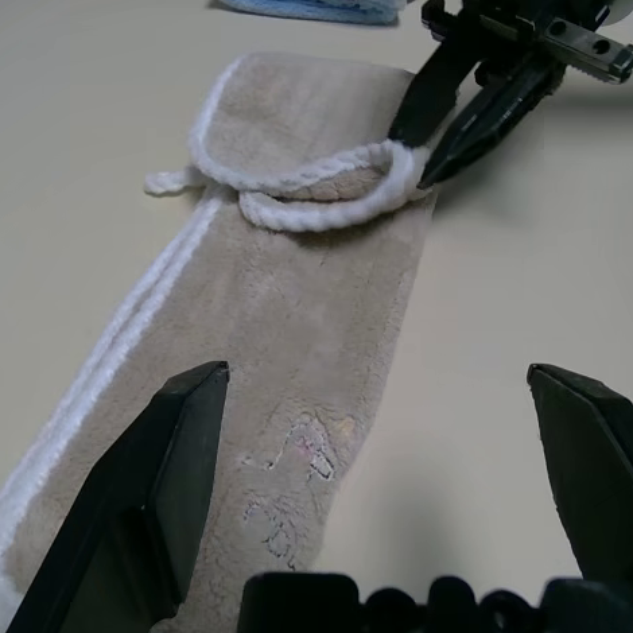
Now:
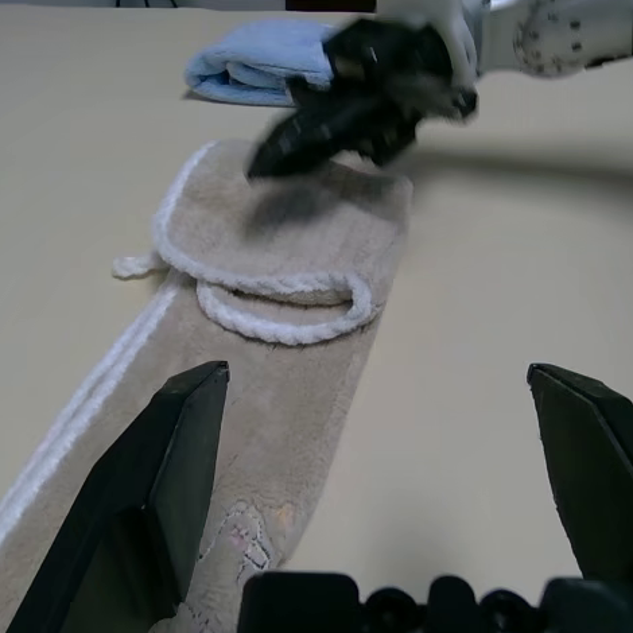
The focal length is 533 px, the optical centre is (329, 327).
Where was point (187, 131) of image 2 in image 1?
[215, 43]
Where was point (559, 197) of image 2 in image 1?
[610, 119]
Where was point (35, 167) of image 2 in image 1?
[57, 78]
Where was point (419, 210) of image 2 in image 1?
hidden
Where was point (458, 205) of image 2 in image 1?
hidden
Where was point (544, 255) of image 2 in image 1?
[596, 178]
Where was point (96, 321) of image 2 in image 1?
[137, 236]
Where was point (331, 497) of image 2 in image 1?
[390, 411]
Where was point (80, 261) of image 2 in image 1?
[114, 176]
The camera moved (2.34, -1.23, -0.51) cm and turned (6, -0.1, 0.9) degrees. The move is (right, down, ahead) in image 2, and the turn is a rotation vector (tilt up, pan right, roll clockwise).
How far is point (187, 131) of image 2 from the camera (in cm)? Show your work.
Match in image 1: (215, 43)
Lens distortion: small
Without the rotation = (215, 43) rotated by (-6, 0.1, -0.9) degrees = (218, 113)
Disparity in x = 218 - 187 = 31 px
Pixels from centre = 218 - 329 = -111 px
Depth = (focal length × move right - pixels from centre × move ahead) / disparity = (533 × 2.34 - (-111) × (-0.51)) / 31 = (1247.22 - 56.61) / 31 = 1190.61 / 31 = 38.4 cm
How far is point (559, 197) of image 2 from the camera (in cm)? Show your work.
Match in image 1: (610, 119)
Lens distortion: small
Without the rotation = (610, 119) rotated by (-6, 0.1, -0.9) degrees = (599, 177)
Disparity in x = 599 - 559 = 40 px
Pixels from centre = 599 - 329 = 270 px
Depth = (focal length × move right - pixels from centre × move ahead) / disparity = (533 × 2.34 - 270 × (-0.51)) / 40 = (1247.22 - (-137.7)) / 40 = 1384.92 / 40 = 34.6 cm
